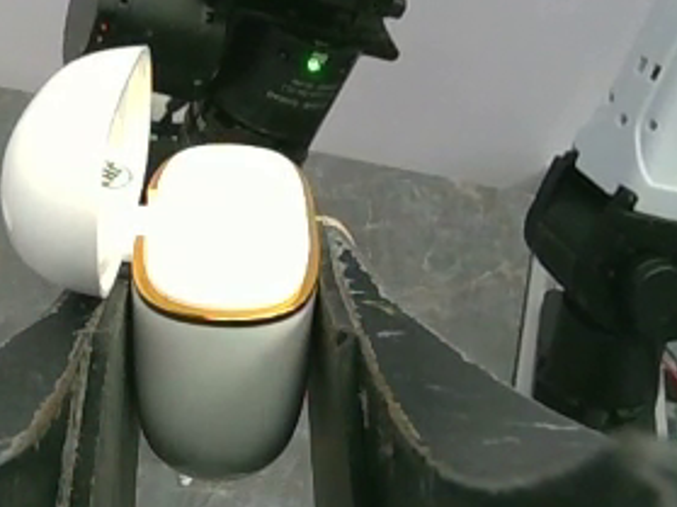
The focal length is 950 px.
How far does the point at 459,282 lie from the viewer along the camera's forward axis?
70.6 cm

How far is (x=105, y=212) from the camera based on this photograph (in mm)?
108

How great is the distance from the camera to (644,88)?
488 mm

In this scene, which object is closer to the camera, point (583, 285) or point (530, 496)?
point (530, 496)

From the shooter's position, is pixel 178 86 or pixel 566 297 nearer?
pixel 178 86

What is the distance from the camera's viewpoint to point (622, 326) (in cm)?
53.3

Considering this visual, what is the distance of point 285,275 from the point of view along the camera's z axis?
0.11 meters

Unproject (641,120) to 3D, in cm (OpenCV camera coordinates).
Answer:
(15.1, -6.8, 48.9)

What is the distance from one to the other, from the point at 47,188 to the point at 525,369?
1.806ft

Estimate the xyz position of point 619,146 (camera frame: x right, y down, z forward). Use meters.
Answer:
(0.143, -0.056, 0.500)

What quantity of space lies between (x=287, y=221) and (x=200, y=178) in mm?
16

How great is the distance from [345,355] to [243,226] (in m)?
0.03

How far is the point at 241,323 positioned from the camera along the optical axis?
10.6cm

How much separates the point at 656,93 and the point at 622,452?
0.48 metres

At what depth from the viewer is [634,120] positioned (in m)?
0.49

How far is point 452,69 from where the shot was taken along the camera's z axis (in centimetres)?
83.6

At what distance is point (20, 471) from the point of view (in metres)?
0.06

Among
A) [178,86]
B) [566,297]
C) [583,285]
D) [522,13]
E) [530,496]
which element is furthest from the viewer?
[522,13]

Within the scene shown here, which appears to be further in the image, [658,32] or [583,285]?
[583,285]

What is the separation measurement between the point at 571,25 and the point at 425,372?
0.75 metres

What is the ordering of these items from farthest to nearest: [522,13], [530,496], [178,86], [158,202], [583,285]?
[522,13] → [583,285] → [178,86] → [158,202] → [530,496]

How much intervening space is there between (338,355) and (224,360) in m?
0.01

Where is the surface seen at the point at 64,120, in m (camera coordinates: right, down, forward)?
(-0.032, -0.016, 0.109)
